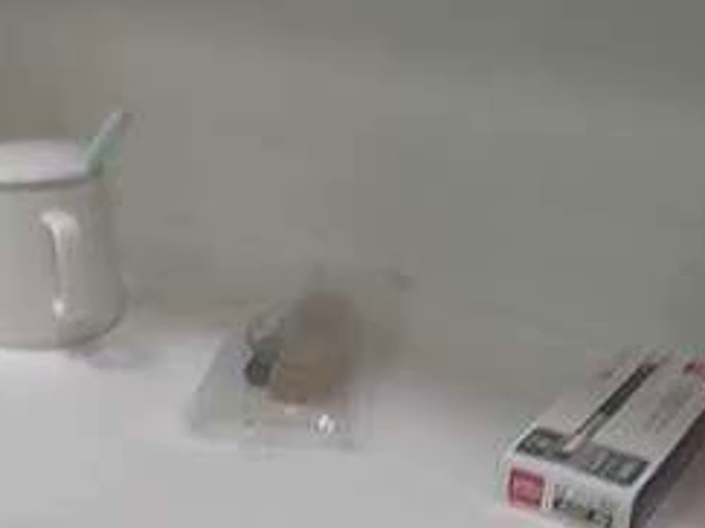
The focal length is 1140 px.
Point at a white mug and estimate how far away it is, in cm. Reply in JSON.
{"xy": [36, 250], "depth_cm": 56.3}
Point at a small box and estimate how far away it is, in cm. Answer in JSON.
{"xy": [604, 454], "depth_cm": 44.0}
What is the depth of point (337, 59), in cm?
63.3
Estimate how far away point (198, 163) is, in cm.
73.7
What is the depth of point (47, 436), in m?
0.50
